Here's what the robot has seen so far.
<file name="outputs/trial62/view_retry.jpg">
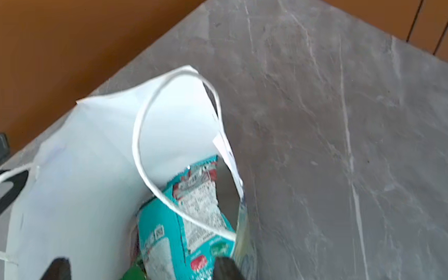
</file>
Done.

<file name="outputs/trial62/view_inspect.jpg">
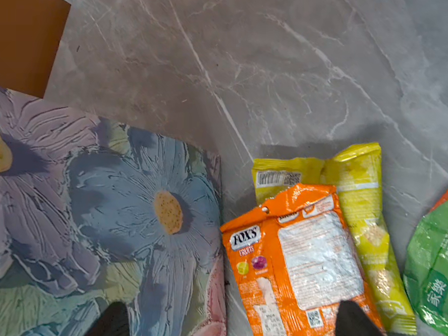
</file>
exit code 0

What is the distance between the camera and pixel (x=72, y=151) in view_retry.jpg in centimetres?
32.4
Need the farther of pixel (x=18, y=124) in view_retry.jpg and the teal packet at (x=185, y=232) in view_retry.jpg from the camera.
pixel (x=18, y=124) in view_retry.jpg
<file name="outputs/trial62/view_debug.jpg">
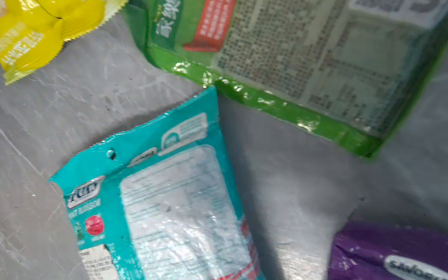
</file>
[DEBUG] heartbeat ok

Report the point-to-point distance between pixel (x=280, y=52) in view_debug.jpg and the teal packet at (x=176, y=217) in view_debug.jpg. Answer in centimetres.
8.7
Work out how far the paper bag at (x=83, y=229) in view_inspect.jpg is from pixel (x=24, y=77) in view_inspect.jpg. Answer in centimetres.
55.8
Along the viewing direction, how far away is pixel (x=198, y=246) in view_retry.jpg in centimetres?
39.7
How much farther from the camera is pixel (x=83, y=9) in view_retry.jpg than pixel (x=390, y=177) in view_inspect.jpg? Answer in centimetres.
23.4
